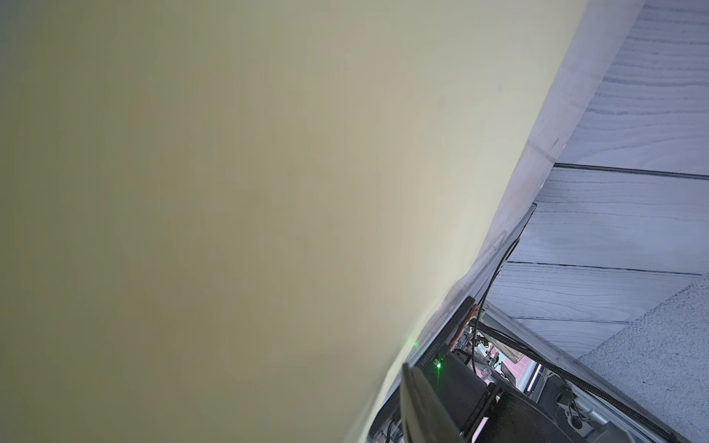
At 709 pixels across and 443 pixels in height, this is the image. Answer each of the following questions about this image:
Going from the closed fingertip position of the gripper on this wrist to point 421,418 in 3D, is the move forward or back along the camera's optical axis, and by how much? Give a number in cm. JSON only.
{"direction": "back", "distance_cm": 2.6}

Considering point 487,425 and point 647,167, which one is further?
point 647,167

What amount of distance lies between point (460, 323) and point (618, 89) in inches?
12.57

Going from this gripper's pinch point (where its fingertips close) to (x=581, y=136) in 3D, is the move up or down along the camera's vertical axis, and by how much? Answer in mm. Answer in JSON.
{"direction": "up", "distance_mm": 174}

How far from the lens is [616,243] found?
37.4cm

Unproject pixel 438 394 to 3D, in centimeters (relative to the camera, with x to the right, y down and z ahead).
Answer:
(8.2, 16.3, 26.7)

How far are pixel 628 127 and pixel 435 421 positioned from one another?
424mm

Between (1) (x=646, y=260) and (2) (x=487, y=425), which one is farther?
(1) (x=646, y=260)

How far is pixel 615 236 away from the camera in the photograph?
371 millimetres

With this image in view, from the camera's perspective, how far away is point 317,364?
0.08m

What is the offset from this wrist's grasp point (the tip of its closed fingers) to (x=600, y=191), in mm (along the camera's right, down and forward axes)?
(340, -107, 260)

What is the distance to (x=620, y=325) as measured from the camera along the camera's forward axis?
1.403 feet

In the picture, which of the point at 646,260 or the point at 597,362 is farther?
the point at 597,362

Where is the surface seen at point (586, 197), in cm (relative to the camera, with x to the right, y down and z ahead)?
(33.4, -5.0, 37.0)

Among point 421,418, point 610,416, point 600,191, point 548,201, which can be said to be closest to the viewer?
point 421,418

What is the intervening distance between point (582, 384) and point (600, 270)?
0.24 metres

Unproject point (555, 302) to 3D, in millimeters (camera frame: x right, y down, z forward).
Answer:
(382, 128, 490)

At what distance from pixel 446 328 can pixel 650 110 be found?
0.33 m

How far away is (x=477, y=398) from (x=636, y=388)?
45.9 centimetres

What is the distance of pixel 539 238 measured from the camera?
450 millimetres

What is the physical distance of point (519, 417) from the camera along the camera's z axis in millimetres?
230

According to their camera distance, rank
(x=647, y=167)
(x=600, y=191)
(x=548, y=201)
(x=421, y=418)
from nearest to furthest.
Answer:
(x=421, y=418)
(x=647, y=167)
(x=600, y=191)
(x=548, y=201)

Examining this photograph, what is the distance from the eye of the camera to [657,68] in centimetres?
26.6

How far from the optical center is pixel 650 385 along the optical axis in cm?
43.8

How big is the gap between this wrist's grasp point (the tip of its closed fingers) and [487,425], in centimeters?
23.1

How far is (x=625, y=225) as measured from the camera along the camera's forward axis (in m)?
0.36

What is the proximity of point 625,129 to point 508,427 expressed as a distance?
0.35 metres
